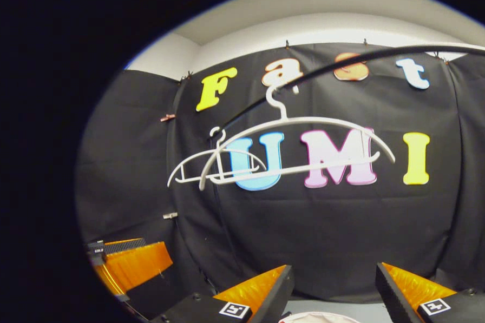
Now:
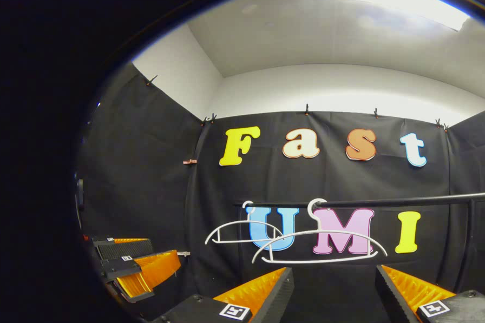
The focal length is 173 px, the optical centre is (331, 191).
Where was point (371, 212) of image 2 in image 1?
[370, 132]
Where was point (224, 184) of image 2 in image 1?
[202, 128]
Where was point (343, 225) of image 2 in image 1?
[338, 149]
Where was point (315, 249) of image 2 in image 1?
[307, 182]
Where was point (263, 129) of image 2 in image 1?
[240, 67]
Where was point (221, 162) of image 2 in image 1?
[197, 107]
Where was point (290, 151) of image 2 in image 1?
[270, 80]
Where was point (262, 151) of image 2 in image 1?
[240, 87]
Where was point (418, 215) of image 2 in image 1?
[426, 138]
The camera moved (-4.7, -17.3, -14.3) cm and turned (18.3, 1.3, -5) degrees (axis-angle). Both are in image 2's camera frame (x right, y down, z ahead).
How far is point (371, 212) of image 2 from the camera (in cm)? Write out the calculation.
In image 1: (370, 132)
Lens distortion: too large to triangulate
Estimated depth: about 95.5 cm
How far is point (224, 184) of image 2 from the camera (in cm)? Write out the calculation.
In image 1: (202, 128)
Lens distortion: too large to triangulate
Estimated depth: about 95.9 cm
